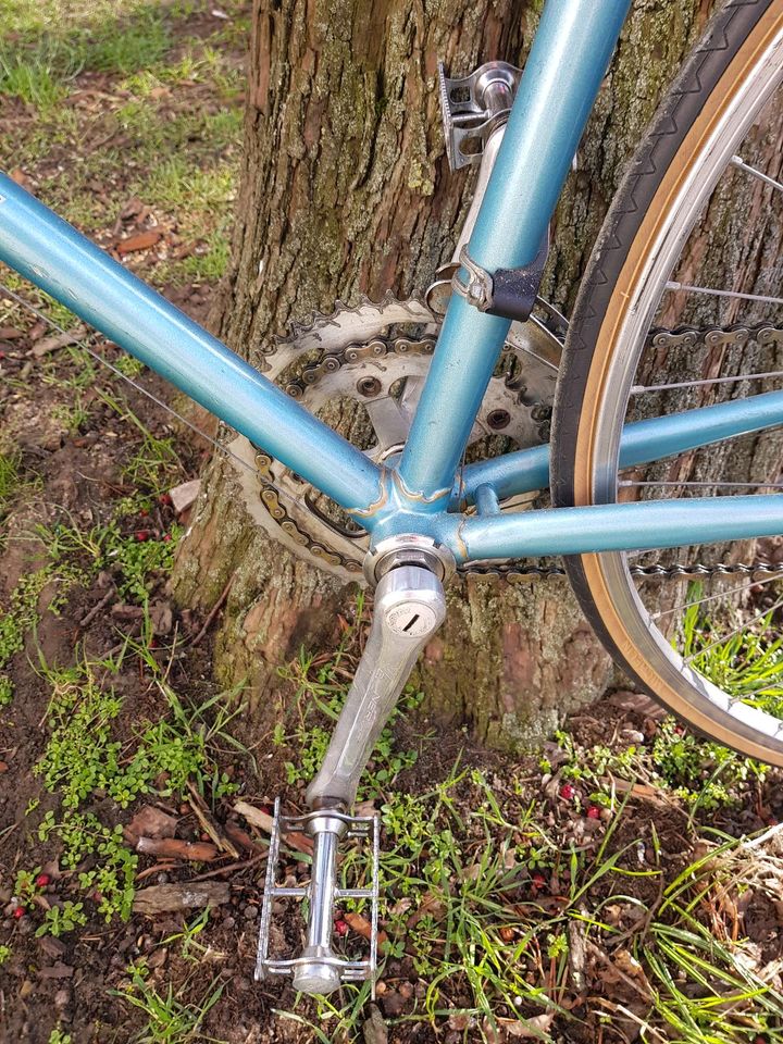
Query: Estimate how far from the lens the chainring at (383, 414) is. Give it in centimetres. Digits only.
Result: 62.6
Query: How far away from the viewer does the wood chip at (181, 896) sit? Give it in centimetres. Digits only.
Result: 71.3
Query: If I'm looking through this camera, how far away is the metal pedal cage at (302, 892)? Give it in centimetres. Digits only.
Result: 61.5
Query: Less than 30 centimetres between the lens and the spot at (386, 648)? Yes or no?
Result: No
